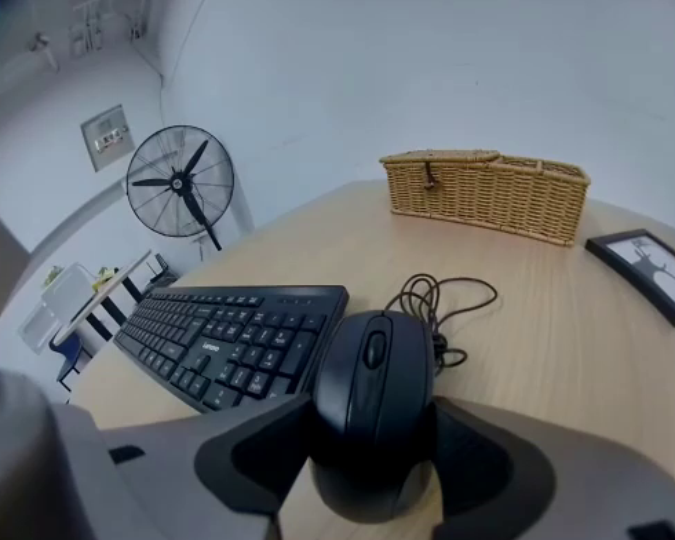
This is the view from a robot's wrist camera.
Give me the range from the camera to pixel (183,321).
Depth: 218 millimetres.
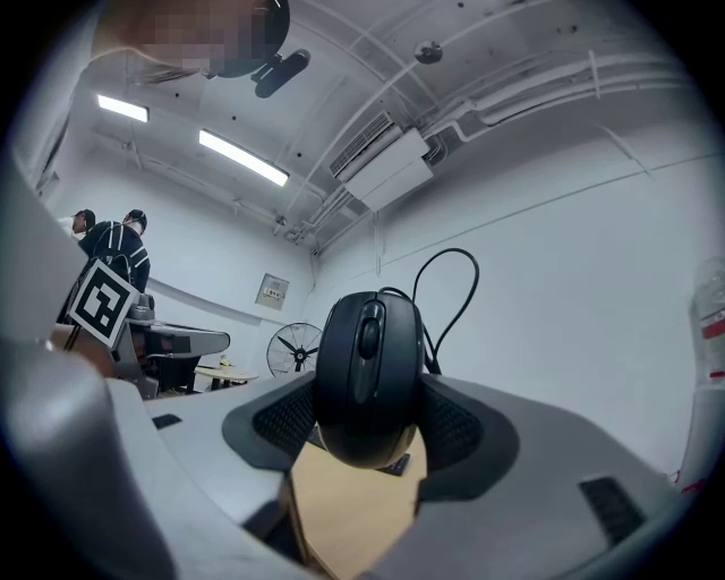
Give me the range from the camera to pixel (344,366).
Depth: 90 millimetres.
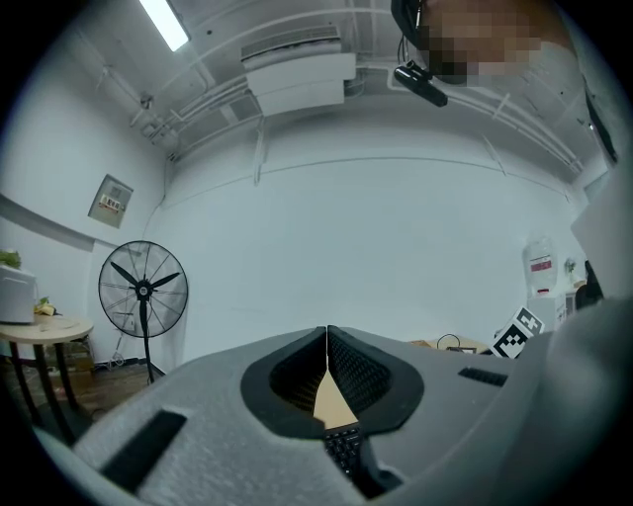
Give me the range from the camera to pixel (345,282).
Depth: 868 millimetres.
